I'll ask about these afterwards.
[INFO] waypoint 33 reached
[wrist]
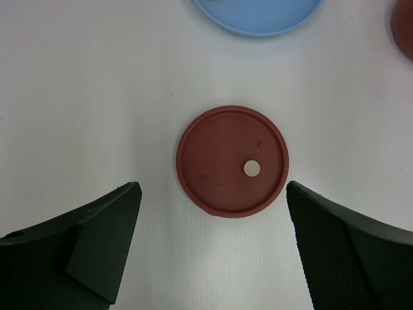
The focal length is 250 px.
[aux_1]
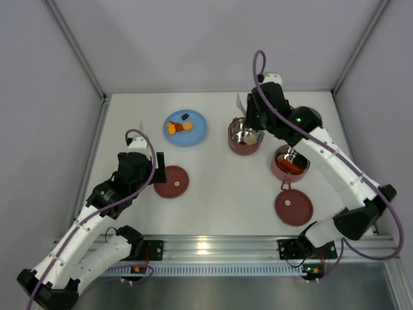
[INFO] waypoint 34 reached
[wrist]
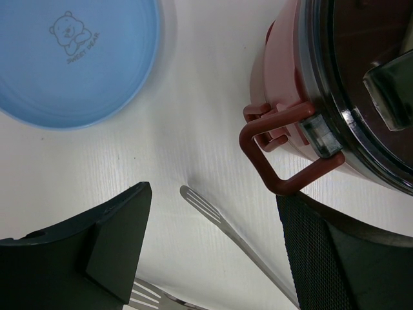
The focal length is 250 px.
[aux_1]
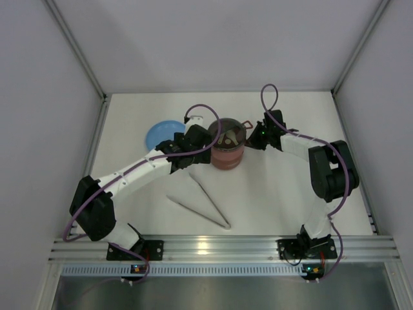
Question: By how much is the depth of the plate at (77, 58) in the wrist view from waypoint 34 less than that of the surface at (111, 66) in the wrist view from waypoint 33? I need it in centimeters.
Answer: 7.9 cm

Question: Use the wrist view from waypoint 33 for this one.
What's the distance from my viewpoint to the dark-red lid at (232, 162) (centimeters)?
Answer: about 32.8 cm

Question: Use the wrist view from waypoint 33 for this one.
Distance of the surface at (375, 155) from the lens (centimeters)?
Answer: about 34.1 cm

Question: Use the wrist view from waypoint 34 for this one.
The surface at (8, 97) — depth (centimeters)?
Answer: about 25.7 cm

